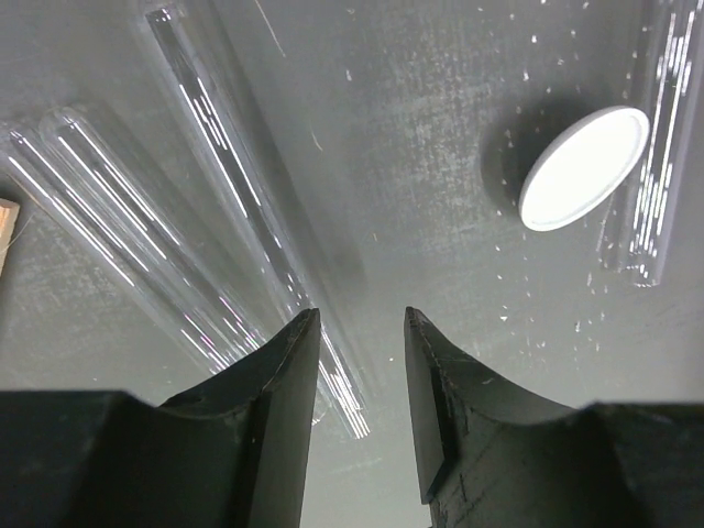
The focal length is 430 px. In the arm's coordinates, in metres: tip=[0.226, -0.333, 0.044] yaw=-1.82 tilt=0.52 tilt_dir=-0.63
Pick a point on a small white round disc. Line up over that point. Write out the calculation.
Small white round disc: at (590, 158)
Spot straight below the gripper: (346, 284)
Gap right in the image ≈ 0.086 m
Gap up in the image ≈ 0.051 m
Image right, in the arm's axes = (cos(yaw), sin(yaw)) = (cos(-1.82), sin(-1.82)) = (-0.247, -0.969)
Image up, in the arm's axes = (-sin(yaw), cos(yaw)) = (0.969, -0.247)
Move = gap right · image right + gap up · image up = 0.086 · (-0.247, -0.969) + 0.051 · (0.969, -0.247) = (0.028, -0.096) m
Goal = tip + move = (0.226, -0.333) + (0.028, -0.096) = (0.254, -0.429) m
Length of the move = √(0.028² + (-0.096)²) = 0.100 m
Lined up to begin with (within 0.02 m)? 0.100 ≥ 0.02, so no
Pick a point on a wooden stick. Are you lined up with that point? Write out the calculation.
Wooden stick: at (8, 208)
Spot straight below the gripper: (346, 284)
Gap right in the image ≈ -0.111 m
Gap up in the image ≈ 0.040 m
Image right, in the arm's axes = (cos(yaw), sin(yaw)) = (cos(-1.82), sin(-1.82)) = (-0.247, -0.969)
Image up, in the arm's axes = (-sin(yaw), cos(yaw)) = (0.969, -0.247)
Move = gap right · image right + gap up · image up = -0.111 · (-0.247, -0.969) + 0.040 · (0.969, -0.247) = (0.066, 0.098) m
Goal = tip + move = (0.226, -0.333) + (0.066, 0.098) = (0.292, -0.235) m
Length of the move = √(0.066² + 0.098²) = 0.118 m
Lined up (within 0.02 m)? 0.118 ≥ 0.02, so no
